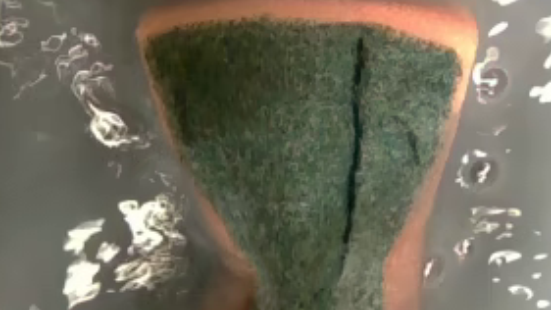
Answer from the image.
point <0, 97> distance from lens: 12.5 cm
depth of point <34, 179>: 13.3 cm
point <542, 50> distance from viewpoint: 10.9 cm
